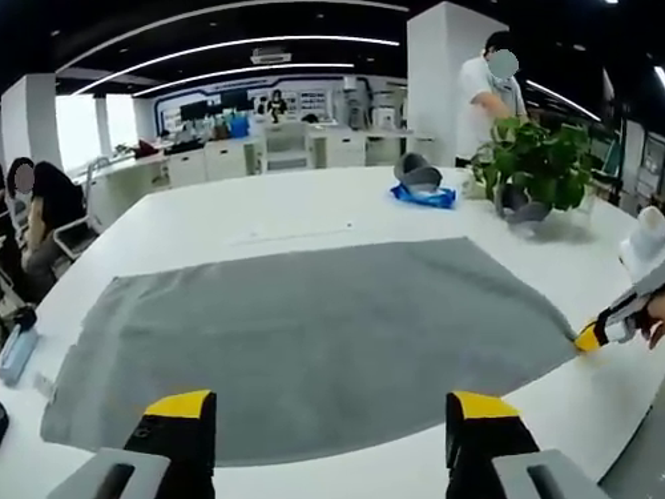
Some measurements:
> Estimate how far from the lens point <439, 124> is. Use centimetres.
290.5 centimetres
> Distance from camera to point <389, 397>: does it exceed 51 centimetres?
No
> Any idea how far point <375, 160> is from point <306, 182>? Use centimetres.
311.8 centimetres
